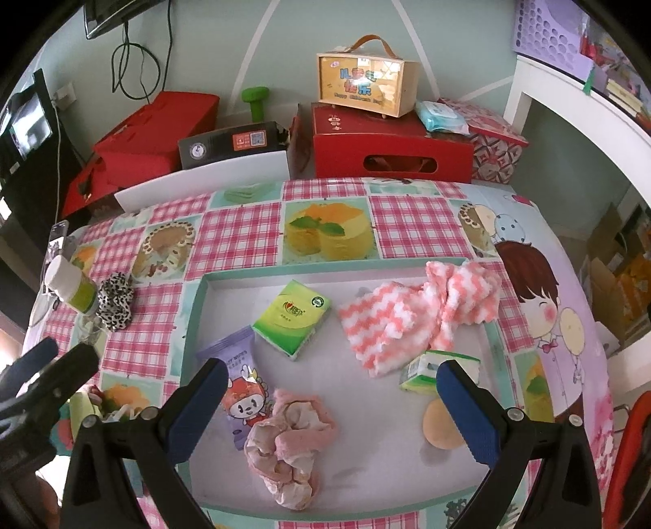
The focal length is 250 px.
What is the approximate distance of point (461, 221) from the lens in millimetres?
314

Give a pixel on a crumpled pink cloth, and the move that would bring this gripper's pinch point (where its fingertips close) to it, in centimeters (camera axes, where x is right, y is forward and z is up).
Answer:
(287, 440), offset (-3.1, 2.1, -7.0)

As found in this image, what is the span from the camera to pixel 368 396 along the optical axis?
201 millimetres

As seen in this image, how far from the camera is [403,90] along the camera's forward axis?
1.177 feet

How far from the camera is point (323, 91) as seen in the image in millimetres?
439

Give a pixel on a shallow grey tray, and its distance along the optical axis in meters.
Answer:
[195,326], 0.220 meters

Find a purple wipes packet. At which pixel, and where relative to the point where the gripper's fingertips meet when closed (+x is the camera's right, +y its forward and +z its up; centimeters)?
[240, 387], offset (-7.7, 6.1, -4.8)

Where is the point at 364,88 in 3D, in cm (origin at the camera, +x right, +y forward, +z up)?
(7.1, 39.2, 41.0)

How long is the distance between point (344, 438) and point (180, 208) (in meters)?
0.403

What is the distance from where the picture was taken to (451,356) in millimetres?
153

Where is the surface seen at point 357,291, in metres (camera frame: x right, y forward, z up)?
(0.028, 0.258, -0.004)

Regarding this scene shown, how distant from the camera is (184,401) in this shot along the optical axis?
0.233ft

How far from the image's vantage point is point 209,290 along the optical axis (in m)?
0.250

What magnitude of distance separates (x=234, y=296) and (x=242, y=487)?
0.641ft

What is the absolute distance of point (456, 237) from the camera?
300mm

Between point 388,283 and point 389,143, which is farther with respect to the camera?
point 389,143

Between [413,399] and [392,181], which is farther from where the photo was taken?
[392,181]

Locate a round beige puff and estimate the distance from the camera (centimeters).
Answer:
[438, 423], 17.4 centimeters

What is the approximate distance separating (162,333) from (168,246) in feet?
0.457

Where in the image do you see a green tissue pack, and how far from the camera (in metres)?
(291, 320), 0.217 metres

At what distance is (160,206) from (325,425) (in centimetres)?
43.6

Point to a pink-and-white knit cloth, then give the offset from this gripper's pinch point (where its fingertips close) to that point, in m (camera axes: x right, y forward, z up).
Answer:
[411, 313], offset (0.068, 0.074, 0.014)

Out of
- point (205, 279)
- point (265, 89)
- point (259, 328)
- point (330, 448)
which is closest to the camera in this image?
point (330, 448)
